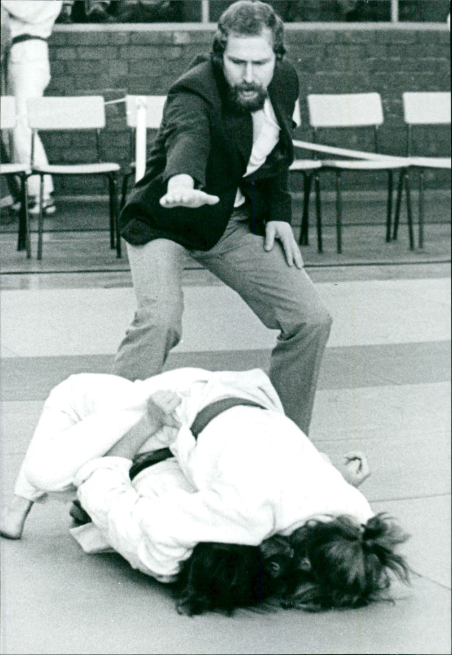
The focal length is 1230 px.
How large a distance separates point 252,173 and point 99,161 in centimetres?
592

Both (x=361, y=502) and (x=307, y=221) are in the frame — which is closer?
(x=361, y=502)

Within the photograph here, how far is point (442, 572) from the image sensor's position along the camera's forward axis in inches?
140

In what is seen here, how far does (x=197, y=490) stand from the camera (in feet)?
11.1

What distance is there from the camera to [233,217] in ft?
14.8

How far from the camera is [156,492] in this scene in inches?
135

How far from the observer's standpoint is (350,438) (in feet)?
16.2

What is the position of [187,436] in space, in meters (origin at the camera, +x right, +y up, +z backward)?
(-0.11, -0.31, -3.48)

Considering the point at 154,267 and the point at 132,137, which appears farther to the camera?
the point at 132,137

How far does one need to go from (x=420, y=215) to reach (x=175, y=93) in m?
5.44

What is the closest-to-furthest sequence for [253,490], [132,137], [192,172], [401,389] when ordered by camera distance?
1. [253,490]
2. [192,172]
3. [401,389]
4. [132,137]

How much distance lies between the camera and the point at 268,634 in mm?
3160

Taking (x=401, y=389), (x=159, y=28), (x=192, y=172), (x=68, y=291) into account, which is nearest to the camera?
(x=192, y=172)

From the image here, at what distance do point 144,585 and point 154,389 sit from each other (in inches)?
23.5

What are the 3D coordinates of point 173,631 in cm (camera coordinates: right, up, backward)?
(-14, -79, -318)

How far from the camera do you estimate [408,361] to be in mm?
6125

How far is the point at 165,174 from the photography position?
4.12 metres

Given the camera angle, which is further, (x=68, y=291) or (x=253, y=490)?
(x=68, y=291)

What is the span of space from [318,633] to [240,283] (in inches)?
64.5

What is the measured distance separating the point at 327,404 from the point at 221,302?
8.30 feet

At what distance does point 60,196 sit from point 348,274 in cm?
454

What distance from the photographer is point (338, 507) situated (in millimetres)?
3289

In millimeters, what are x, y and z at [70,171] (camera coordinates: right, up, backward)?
(-1188, 1194, -9383)
